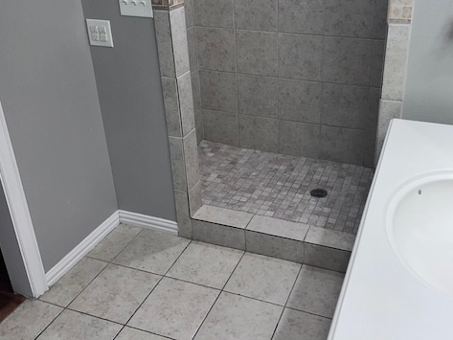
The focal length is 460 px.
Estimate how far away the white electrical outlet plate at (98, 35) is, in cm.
205.9
